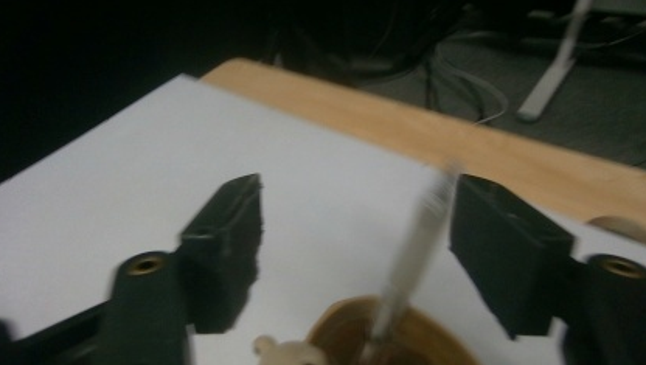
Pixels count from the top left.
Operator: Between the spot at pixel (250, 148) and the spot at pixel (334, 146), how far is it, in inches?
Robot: They're about 3.6in apart.
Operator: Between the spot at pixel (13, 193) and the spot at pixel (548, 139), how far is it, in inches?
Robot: They're about 54.1in apart.
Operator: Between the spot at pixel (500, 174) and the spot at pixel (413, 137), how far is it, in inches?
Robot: They're about 3.7in apart.
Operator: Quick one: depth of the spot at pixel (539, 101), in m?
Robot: 1.238m from the camera.
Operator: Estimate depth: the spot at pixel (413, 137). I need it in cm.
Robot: It's roughly 36.2cm from the lens.
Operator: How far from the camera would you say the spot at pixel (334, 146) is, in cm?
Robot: I'd say 34.2cm.
